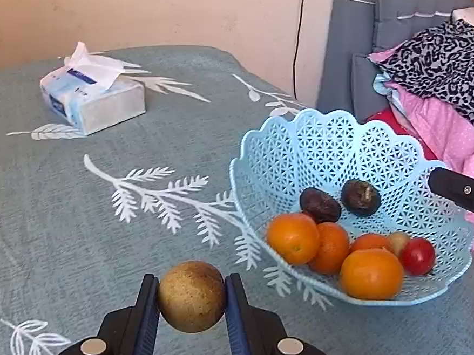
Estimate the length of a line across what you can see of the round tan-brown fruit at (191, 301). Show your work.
Real size ≈ 2.5 cm
Opposite edges: (191, 261), (191, 332)
Size in pixels = 332 - 261 = 71 px
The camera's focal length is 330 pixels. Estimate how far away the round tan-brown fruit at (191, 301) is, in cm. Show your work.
Depth = focal length × real size / size in pixels = 330 × 2.5 / 71 = 11.6 cm
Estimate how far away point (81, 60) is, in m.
0.405
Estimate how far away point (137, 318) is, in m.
0.089
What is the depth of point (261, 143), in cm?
29.5
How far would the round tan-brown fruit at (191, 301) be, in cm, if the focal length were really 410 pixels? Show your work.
Depth = focal length × real size / size in pixels = 410 × 2.5 / 71 = 14.4 cm
